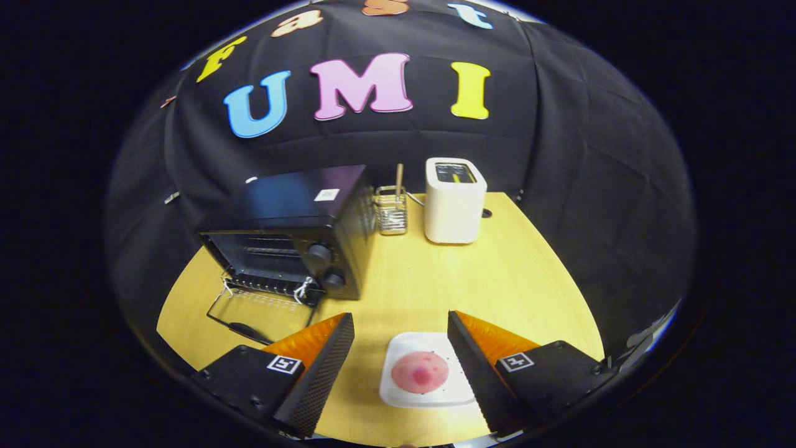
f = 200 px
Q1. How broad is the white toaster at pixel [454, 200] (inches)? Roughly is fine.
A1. 5 inches

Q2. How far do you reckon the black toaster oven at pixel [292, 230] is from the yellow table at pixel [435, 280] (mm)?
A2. 281 millimetres

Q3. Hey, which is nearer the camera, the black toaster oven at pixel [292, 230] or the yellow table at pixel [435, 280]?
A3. the black toaster oven

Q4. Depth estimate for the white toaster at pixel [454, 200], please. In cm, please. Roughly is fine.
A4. 40 centimetres

